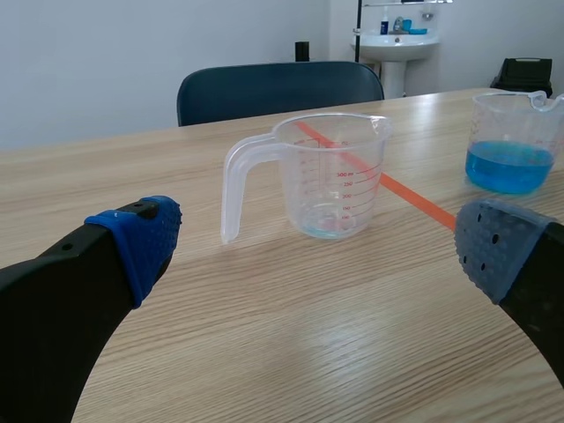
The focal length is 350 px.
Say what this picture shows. Two gripper fingers with blue pads reach over a table holding a clear measuring cup and another container of blue liquid, with a chair and a sink behind.
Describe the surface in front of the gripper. It is a light wooden tabletop with visible grain.
Determine whether the empty cup at [330, 176] or the blue chair at [278, 88] is closer to the camera. Reply in plain English. The empty cup is the nearer one.
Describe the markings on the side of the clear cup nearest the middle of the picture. It has red measuring lines and numbers printed on its side.
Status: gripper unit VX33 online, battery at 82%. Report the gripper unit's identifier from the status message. VX33
